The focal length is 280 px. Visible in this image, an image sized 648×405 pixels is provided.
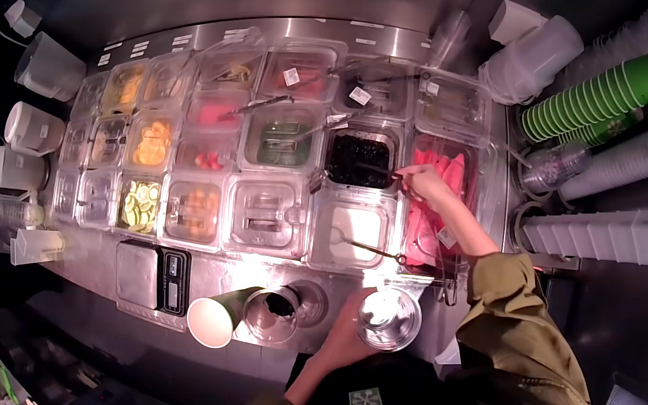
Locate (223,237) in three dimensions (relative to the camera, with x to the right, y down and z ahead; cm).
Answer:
(-20.7, 6.9, 55.1)

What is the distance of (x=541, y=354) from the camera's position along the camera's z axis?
216mm

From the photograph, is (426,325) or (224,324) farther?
(426,325)

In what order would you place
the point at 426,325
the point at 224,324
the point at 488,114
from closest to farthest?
the point at 224,324
the point at 488,114
the point at 426,325

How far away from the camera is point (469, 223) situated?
1.263 feet

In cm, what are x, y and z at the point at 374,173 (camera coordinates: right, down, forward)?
(11.1, -6.4, 61.8)

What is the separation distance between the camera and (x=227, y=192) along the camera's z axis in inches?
21.92

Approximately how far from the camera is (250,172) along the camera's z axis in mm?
558

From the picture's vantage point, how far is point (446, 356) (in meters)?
0.52

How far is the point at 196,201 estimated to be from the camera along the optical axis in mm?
646

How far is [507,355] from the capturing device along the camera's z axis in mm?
241

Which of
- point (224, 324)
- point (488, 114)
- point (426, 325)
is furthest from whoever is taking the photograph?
point (426, 325)

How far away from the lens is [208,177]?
59.0cm

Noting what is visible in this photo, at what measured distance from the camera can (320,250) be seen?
1.991 feet

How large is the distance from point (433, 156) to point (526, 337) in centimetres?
40.7

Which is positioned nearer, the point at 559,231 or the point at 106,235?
the point at 559,231

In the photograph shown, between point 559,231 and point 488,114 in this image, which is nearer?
point 559,231

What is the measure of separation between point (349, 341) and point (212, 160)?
0.51 m

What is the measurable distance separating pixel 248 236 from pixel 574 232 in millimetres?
644

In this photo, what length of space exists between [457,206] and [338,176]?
28.0cm

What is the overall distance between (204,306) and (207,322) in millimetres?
29

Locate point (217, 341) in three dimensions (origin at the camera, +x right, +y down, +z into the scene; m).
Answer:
(-0.180, 0.226, 0.406)

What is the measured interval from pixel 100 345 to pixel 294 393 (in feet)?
6.05
